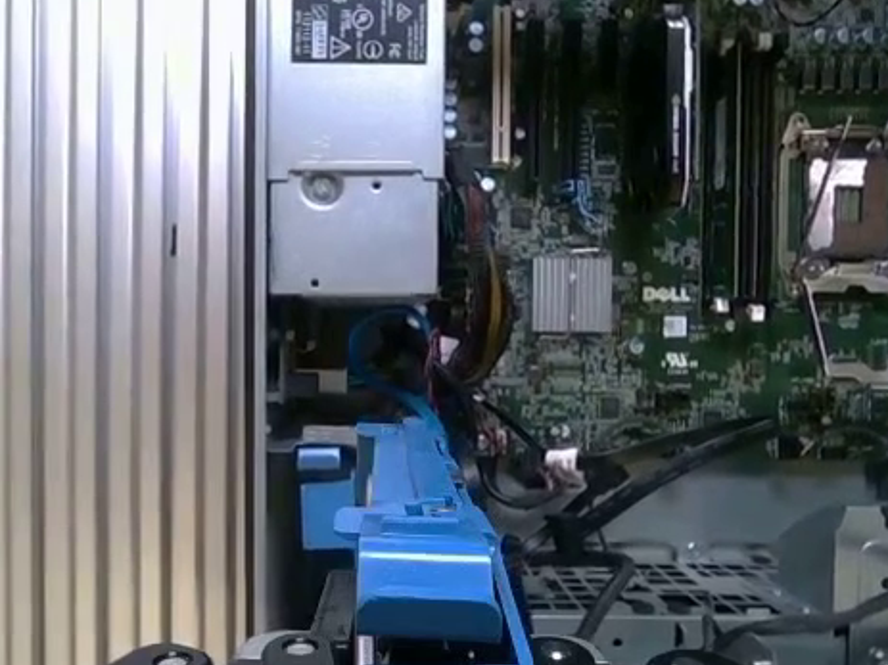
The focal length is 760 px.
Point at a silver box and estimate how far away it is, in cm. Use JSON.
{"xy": [355, 123], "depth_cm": 27.8}
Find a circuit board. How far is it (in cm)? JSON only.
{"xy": [679, 363], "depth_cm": 42.2}
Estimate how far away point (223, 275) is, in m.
0.45
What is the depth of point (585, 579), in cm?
40.2
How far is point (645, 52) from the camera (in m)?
0.38
